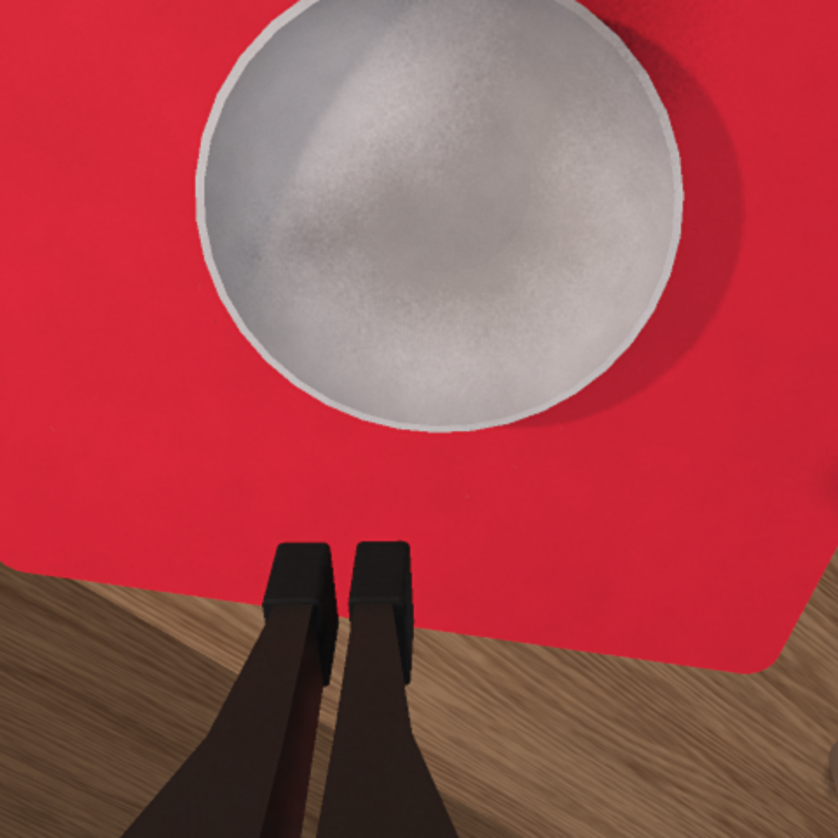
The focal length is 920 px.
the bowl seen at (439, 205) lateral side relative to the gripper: right
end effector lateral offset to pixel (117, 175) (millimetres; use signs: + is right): -118
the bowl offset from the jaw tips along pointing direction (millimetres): 245
